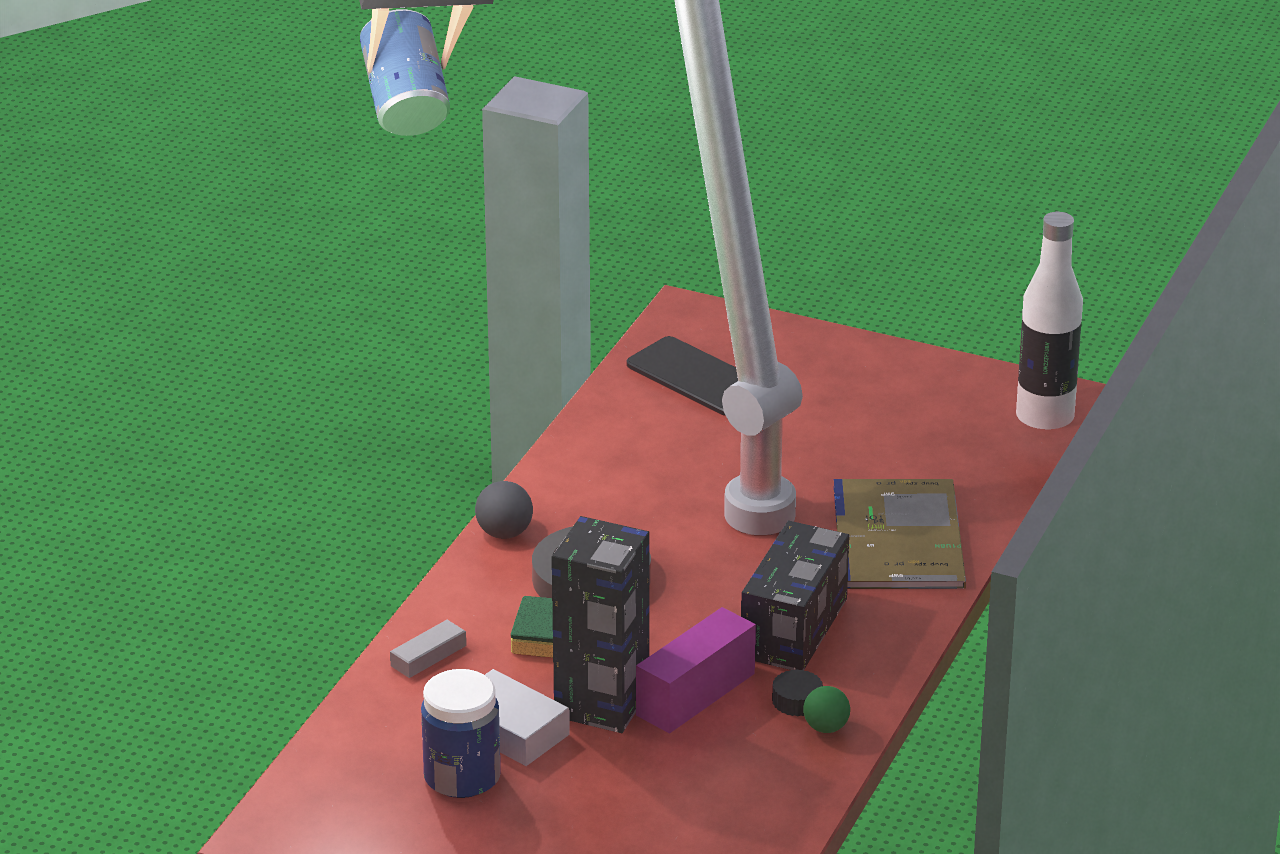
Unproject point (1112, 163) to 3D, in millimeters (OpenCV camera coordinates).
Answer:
(757, -422, 6111)

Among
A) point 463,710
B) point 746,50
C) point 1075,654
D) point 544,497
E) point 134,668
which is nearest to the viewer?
point 1075,654

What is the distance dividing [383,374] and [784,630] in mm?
2130

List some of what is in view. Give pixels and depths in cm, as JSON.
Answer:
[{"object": "book", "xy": [900, 533], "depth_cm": 373.1}, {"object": "jar", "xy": [460, 733], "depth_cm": 335.7}]

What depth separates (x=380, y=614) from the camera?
16.718ft

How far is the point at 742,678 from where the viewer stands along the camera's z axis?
3544mm

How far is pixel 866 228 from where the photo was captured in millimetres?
5941

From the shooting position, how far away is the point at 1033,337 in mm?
3849

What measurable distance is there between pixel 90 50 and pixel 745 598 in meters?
3.174

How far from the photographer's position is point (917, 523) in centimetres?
374.5

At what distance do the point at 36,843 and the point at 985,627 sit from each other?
128.2 centimetres

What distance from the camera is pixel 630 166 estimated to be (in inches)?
240.31

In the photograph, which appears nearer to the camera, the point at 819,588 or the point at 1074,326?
the point at 819,588

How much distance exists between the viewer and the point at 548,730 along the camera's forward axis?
3449 mm

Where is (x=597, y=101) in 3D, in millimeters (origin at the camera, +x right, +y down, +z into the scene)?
(-70, -536, 6284)

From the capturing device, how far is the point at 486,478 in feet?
17.600

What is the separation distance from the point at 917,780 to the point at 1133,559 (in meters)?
1.660

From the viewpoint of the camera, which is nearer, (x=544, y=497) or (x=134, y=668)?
(x=544, y=497)
